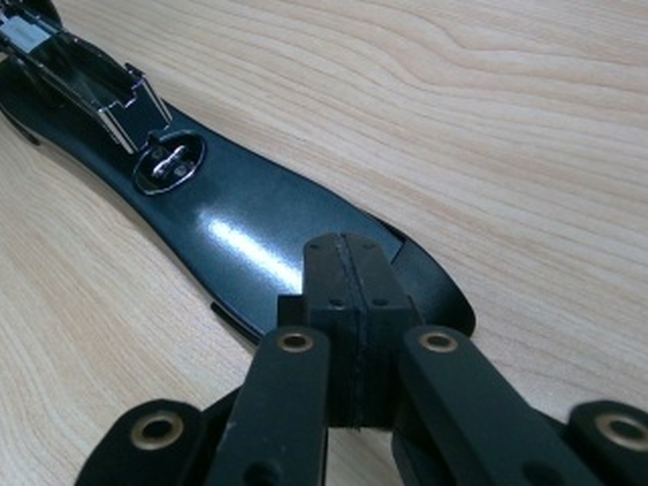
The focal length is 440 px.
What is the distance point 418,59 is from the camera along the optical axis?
18.0cm

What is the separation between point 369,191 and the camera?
150mm

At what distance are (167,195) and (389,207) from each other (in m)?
0.074

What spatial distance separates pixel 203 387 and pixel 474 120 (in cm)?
12.7

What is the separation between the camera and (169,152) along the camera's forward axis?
0.149 m

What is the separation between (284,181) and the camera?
0.139 metres

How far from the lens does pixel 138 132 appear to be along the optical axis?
138 millimetres

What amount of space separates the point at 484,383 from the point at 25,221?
0.586ft

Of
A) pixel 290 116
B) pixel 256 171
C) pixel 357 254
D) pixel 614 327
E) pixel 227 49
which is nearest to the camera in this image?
pixel 357 254

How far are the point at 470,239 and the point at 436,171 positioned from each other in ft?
0.094

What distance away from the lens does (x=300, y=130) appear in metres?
0.170

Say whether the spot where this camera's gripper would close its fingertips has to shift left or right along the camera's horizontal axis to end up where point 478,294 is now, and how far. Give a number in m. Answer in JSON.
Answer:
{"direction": "right", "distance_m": 0.040}

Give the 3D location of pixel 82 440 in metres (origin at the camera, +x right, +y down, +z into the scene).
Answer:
(-0.068, 0.056, 0.120)

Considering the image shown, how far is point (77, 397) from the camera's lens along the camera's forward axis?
0.126m

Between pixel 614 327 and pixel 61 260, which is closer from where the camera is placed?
pixel 614 327

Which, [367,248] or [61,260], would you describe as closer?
[367,248]

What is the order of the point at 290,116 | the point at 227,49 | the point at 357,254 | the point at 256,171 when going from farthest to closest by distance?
1. the point at 227,49
2. the point at 290,116
3. the point at 256,171
4. the point at 357,254

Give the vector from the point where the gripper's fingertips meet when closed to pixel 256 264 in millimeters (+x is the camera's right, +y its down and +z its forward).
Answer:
(-22, 0, 11)

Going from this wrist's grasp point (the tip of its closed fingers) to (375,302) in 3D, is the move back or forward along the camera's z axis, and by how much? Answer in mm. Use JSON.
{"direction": "back", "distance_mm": 37}

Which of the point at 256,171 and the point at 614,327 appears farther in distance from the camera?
the point at 256,171

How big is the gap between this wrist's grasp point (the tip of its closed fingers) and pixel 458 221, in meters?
0.048

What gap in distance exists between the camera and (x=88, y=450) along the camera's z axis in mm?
118

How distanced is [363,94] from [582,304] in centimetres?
10.8

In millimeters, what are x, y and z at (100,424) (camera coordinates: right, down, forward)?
(-64, 52, 121)

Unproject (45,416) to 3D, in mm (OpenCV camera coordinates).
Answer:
(-82, 51, 125)

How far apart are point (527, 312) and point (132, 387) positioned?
113 mm

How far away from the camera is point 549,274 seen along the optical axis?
0.125 metres
